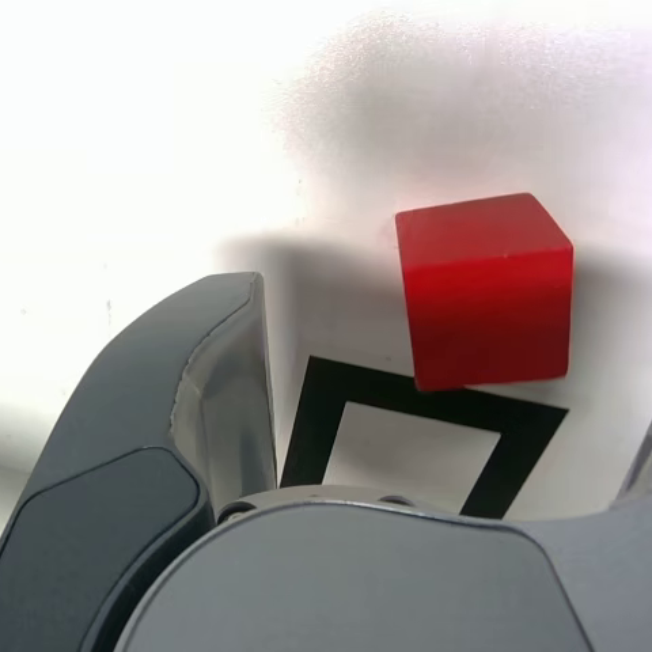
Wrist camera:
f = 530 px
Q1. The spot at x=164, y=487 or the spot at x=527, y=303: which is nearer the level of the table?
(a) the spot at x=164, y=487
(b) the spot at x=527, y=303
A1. b

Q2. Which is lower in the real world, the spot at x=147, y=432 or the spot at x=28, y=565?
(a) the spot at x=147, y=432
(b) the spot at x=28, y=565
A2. a

